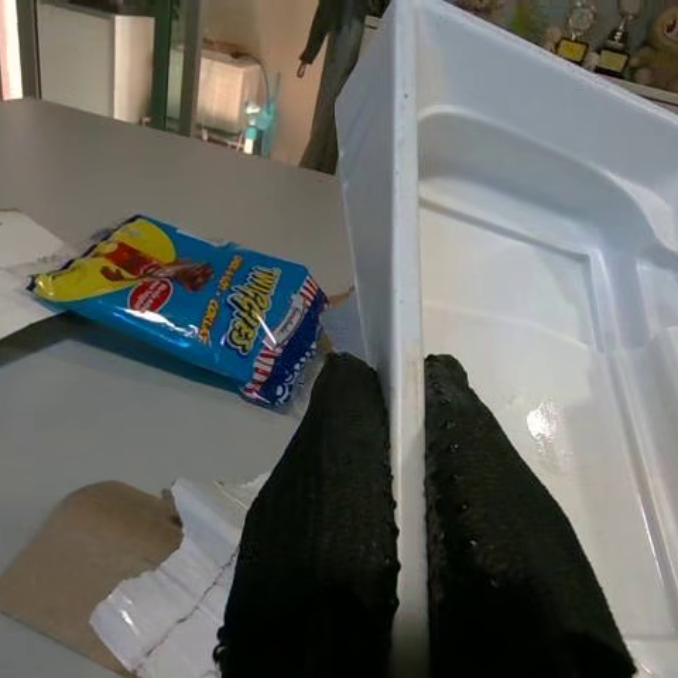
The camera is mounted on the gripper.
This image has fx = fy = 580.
What does the packet at (233,310) measure lengthwise?
A: 0.5 inches B: 1.1 inches C: 2.4 inches D: 5.1 inches
Answer: D: 5.1 inches
Which is further off, the packet at (233,310) or the white plastic tray at (561,236)?
A: the white plastic tray B: the packet
Answer: B: the packet
